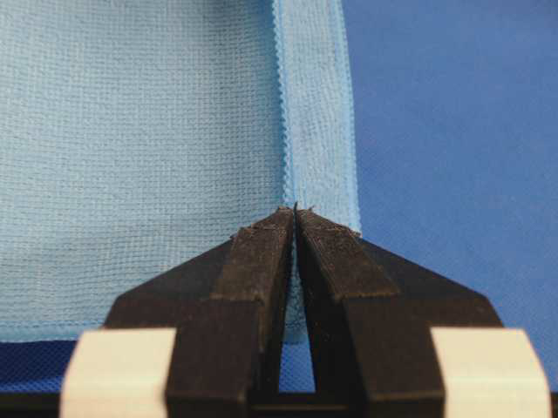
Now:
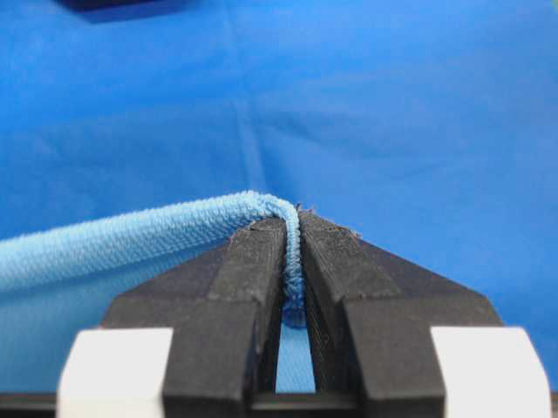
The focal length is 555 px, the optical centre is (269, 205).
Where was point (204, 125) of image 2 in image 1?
out of view
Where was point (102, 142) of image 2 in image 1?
out of view
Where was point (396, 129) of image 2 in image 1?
out of view
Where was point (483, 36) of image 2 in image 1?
out of view
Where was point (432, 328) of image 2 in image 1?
on the gripper
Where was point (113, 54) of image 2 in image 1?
out of view
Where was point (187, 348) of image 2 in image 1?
on the gripper
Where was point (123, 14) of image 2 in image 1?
out of view
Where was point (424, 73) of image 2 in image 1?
out of view
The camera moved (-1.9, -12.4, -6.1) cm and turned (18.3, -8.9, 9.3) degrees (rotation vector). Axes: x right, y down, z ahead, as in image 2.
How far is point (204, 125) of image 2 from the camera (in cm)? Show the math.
Match in image 1: out of view, so can't triangulate
Depth ~ 38.7 cm
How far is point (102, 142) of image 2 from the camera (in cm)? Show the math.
Match in image 1: out of view, so can't triangulate
Depth ~ 38.8 cm
